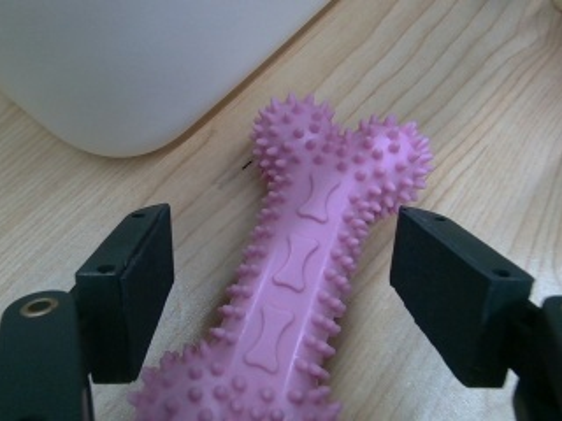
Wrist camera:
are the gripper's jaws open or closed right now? the jaws are open, with a gap between them.
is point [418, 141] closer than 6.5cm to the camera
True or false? False.
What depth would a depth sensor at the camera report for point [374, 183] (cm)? Around 10.7cm.
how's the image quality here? it's a bit soft and grainy, but the main things are still easy to make out.
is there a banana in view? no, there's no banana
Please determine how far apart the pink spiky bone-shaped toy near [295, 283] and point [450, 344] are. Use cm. Around 3.3cm.
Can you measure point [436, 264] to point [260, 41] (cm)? Around 10.1cm.
